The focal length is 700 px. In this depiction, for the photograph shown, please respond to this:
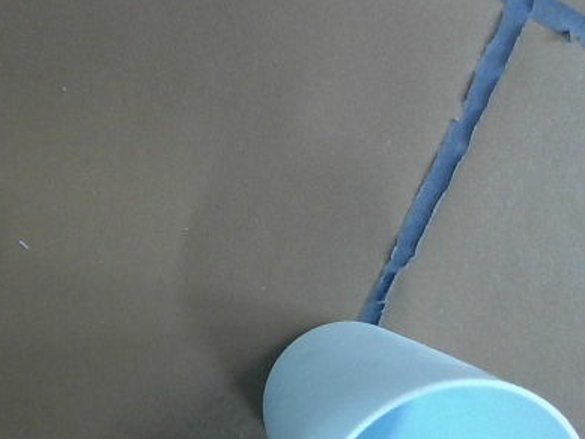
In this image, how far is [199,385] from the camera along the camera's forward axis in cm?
23.8

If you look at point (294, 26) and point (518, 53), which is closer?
point (294, 26)

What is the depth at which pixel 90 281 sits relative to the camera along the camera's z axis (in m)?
0.22

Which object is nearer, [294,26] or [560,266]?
[294,26]

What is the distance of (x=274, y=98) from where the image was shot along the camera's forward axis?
0.755 feet

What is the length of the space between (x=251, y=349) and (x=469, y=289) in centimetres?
8.2

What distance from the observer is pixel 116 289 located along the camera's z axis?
8.90 inches

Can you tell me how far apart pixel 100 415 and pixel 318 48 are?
0.14 meters

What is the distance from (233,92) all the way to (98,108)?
0.144 ft

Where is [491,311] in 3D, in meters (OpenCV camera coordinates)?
(0.072, 0.034, 0.264)

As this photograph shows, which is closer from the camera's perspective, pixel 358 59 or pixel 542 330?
pixel 358 59

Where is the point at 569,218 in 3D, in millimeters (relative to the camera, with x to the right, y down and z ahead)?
(100, 0, 266)

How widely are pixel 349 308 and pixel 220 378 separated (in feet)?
0.17

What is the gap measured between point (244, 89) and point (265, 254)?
5.6cm

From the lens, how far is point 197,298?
0.766 feet

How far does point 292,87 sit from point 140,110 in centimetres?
5.0

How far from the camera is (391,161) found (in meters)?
0.24

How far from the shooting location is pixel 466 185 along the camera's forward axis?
253 millimetres

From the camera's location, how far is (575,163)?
0.26 meters

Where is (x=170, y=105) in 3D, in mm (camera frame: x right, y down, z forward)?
(-39, -37, 222)

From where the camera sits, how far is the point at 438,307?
0.26 meters

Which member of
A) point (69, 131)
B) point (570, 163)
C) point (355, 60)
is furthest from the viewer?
point (570, 163)

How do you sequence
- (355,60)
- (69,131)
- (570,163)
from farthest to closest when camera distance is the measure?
1. (570,163)
2. (355,60)
3. (69,131)
